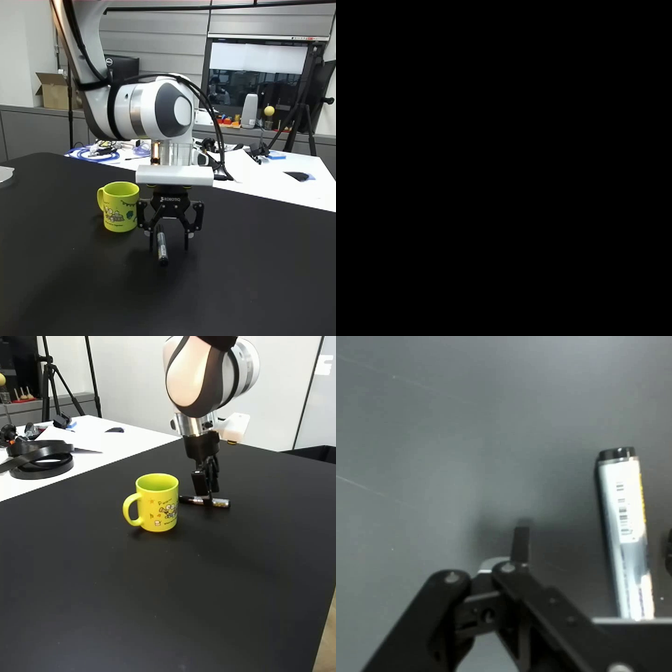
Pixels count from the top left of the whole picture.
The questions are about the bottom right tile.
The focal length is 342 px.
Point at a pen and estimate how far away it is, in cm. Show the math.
Location: (626, 532)
Edge pixels: (603, 537), (646, 532)
Apparent size = √((646 − 603)² + (537 − 532)²) = 43 px
Actual size ≈ 2.0 cm
Depth = focal length × actual size / apparent size = 342 × 2.0 / 43 = 15.9 cm
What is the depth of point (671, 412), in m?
0.170
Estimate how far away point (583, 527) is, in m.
0.176
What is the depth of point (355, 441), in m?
0.177
